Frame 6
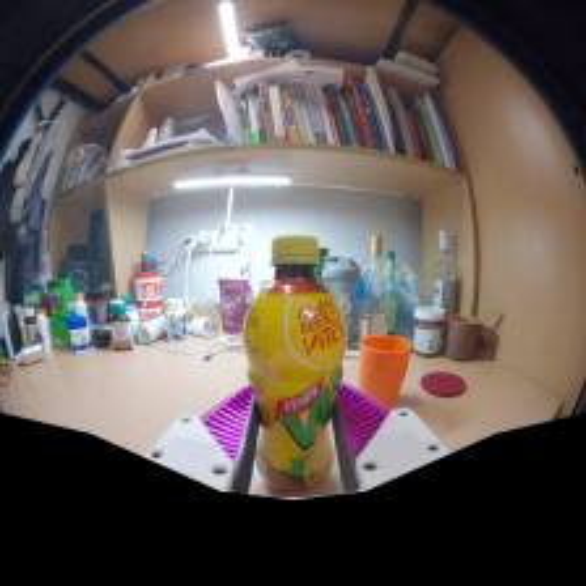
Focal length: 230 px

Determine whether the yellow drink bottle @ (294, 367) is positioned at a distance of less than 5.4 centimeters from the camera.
No
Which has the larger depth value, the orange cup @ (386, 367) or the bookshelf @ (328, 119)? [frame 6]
The bookshelf
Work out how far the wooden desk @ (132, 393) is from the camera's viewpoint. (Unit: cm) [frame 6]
26.6 centimeters
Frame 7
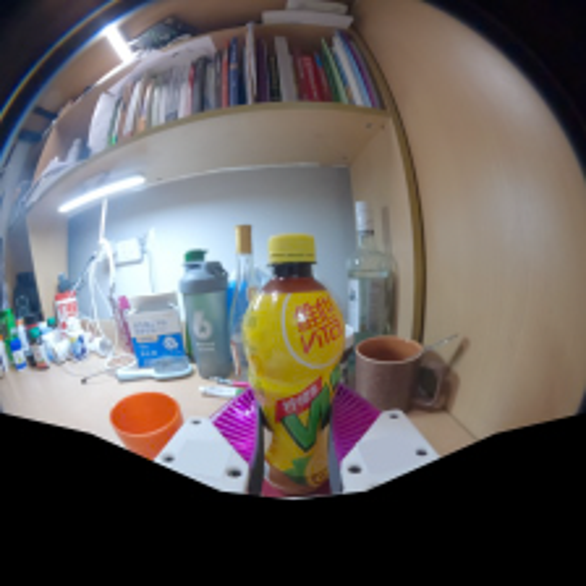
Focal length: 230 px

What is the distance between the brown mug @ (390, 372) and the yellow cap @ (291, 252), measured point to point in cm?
22.0 centimeters
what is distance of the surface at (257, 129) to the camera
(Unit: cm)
32.7 centimeters
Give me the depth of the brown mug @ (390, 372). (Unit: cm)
24.9 centimeters
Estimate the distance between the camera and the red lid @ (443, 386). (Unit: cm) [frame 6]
30.9 centimeters
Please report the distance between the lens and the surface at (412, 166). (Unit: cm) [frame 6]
44.1 centimeters
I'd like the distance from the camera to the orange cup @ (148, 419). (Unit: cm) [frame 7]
17.0 centimeters
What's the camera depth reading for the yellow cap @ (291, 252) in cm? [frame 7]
10.5 centimeters
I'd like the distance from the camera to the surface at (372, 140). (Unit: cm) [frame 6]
44.0 centimeters
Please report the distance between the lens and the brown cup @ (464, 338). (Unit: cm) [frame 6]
39.6 centimeters
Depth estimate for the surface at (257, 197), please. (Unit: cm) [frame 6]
79.0 centimeters
